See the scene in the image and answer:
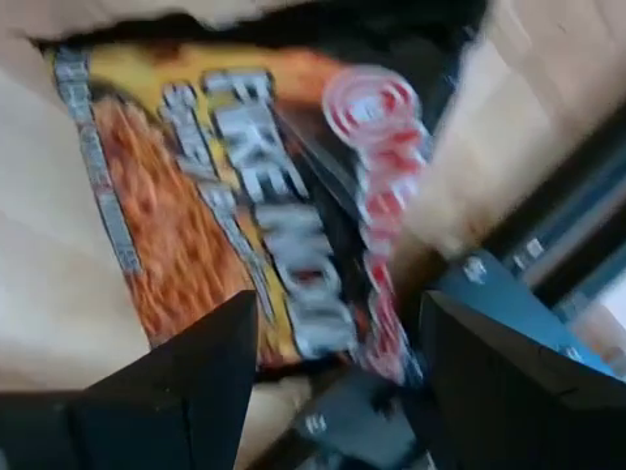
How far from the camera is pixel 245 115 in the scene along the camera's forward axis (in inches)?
4.23

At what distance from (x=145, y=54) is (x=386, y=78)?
2.50 inches

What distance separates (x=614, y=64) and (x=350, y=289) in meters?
0.168

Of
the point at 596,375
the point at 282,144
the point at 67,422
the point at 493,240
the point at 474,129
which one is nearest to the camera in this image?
the point at 67,422

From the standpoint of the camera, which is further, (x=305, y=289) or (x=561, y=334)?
(x=561, y=334)

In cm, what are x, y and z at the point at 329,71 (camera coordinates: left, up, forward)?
(-0.4, 4.1, 10.4)

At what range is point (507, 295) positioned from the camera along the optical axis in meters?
0.199

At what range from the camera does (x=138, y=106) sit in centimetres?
11.1

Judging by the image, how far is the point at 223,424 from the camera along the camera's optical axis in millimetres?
74

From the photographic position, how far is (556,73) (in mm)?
179

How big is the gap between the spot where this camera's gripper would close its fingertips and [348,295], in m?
0.006

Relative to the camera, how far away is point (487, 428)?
7.5 cm

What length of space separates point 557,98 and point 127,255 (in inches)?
7.35

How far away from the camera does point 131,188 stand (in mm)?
121

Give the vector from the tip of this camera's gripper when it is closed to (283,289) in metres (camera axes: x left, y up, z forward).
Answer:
(0.016, 0.004, 0.008)

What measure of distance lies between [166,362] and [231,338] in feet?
0.046

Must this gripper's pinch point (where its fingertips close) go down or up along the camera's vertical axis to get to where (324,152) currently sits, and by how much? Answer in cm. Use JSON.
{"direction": "up", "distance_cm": 4.0}

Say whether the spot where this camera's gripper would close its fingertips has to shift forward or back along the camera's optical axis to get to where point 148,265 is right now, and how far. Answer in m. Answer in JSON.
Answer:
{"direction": "forward", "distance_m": 0.022}

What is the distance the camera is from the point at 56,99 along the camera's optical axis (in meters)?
0.132

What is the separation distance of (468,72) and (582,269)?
0.121 m

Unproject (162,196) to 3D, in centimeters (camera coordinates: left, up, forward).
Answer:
(4.3, 1.1, 11.9)

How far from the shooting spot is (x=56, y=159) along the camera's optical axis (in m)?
0.140

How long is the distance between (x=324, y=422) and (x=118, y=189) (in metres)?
0.149

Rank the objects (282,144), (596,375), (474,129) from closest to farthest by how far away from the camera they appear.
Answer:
1. (596,375)
2. (282,144)
3. (474,129)

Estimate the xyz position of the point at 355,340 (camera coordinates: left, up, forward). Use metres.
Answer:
(-0.012, -0.029, 0.118)

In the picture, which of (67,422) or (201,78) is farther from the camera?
(201,78)
